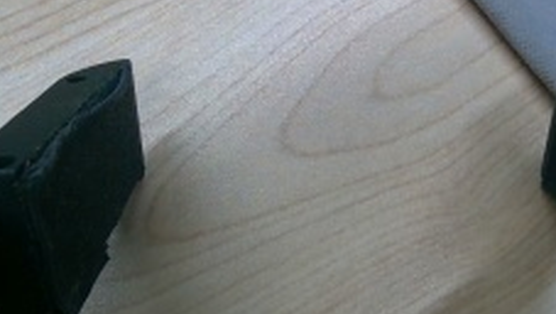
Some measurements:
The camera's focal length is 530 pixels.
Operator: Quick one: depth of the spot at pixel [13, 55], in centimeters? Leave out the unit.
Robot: 11
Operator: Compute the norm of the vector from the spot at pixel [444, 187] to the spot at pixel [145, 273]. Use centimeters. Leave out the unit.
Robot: 6
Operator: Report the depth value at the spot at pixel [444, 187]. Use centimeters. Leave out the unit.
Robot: 10
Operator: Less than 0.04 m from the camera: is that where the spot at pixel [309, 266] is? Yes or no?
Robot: No.
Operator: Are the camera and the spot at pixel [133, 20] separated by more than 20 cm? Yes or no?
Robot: No.
